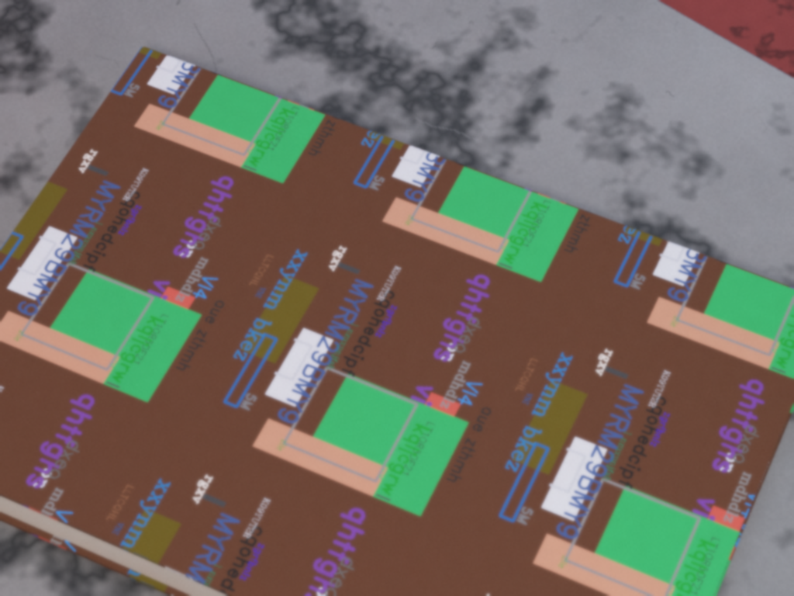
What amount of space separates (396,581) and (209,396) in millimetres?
58

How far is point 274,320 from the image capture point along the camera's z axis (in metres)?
0.44

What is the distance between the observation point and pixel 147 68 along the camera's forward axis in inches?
18.70

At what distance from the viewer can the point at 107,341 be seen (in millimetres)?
434

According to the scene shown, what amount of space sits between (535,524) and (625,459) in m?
0.02

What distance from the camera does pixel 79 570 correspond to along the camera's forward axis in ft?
1.38

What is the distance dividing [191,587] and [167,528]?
13 millimetres

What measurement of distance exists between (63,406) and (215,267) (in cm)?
4.6

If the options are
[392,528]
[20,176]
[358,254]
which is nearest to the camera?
[392,528]

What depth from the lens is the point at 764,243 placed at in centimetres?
46.5

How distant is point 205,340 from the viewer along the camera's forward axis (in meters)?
0.43

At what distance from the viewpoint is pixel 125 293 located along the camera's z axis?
440mm

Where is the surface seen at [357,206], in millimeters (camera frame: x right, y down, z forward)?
(-9, -21, 453)

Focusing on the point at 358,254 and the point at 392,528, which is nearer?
the point at 392,528

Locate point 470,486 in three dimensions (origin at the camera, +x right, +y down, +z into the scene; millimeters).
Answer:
(15, 39, 415)

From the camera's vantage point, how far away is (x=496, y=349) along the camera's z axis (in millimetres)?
433

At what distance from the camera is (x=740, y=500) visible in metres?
0.41

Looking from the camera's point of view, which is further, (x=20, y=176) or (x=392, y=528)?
(x=20, y=176)

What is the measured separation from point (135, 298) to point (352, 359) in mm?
50

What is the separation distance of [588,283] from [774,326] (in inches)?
1.61

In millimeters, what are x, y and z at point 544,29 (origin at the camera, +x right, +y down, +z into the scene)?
(36, -66, 500)

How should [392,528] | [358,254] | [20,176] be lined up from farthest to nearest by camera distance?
[20,176]
[358,254]
[392,528]
